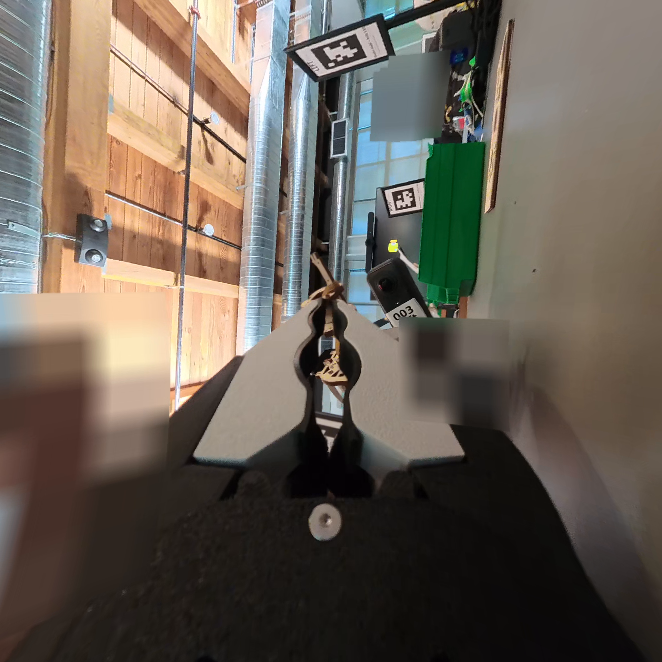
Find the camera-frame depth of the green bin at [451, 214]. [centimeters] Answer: That's 53.2 centimeters.
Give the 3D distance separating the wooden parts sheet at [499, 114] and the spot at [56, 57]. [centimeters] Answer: It comes to 269.4 centimeters.
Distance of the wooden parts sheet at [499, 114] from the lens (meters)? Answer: Maybe 0.288 meters.
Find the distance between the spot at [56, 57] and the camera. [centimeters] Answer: It's roughly 166.8 centimeters from the lens.
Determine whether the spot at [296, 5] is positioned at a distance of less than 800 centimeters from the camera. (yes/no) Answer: yes
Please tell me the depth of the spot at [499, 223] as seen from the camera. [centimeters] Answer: Roughly 26.9 centimeters.
